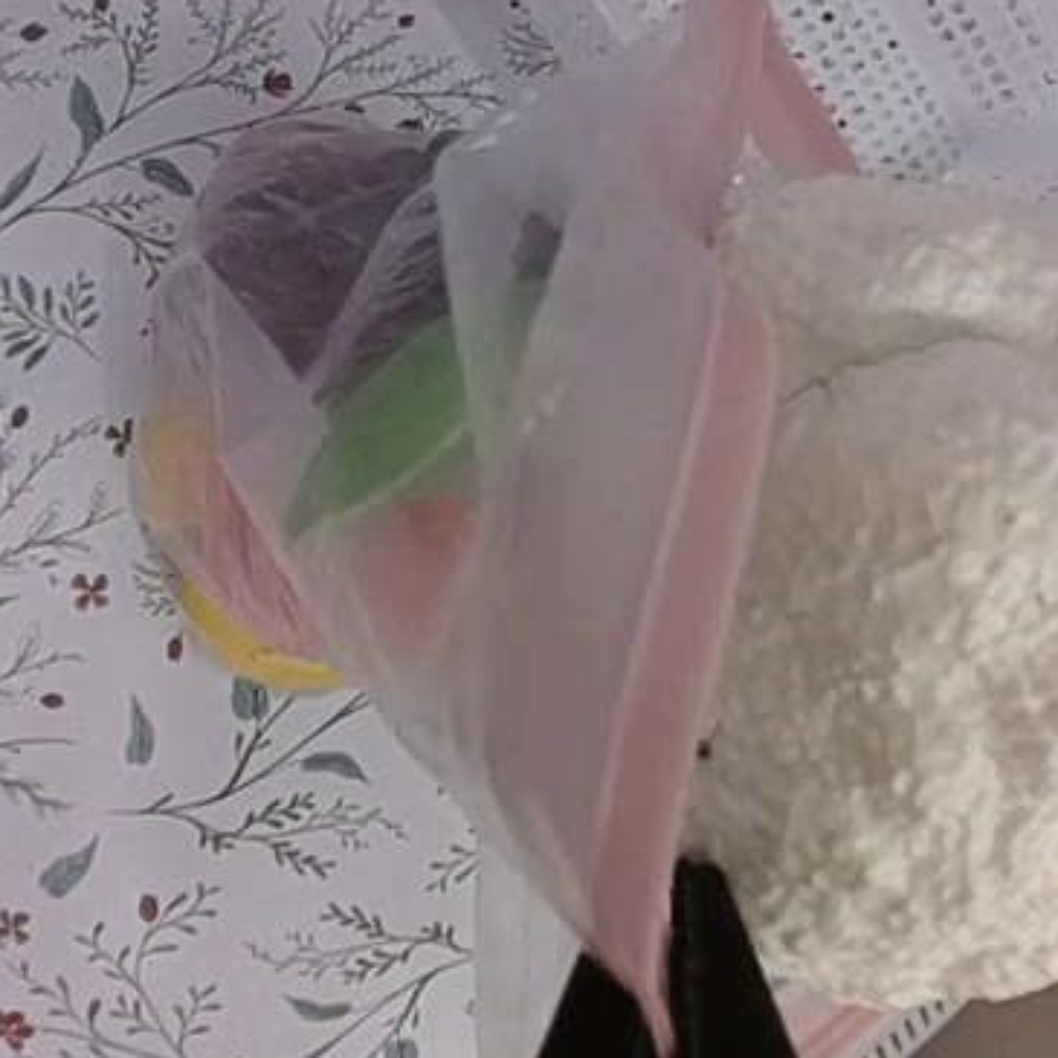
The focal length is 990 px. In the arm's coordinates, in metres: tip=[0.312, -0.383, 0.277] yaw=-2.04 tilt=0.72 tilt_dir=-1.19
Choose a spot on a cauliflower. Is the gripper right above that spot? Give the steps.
Cauliflower: pixel (1018, 615)
Where the gripper would land: (284, 594)
Error right in the image ≈ 0.027 m
Error up in the image ≈ 0.031 m (as if seen from straight overhead; perspective puts the point's pixel below the landing spot)
Image right, in the arm's axes = (cos(yaw), sin(yaw)) = (cos(-2.04), sin(-2.04)) = (-0.452, -0.892)
Image up, in the arm's axes = (-sin(yaw), cos(yaw)) = (0.892, -0.452)
Move = error right × image right + error up × image up = 0.027 × (-0.452, -0.892) + 0.031 × (0.892, -0.452) = (0.015, -0.038) m
Goal = tip + move = (0.312, -0.383) + (0.015, -0.038) = (0.327, -0.421) m
Distance to move = √(0.015² + (-0.038)²) = 0.041 m
Lined up (within 0.02 m)? 0.041 ≥ 0.02, so no
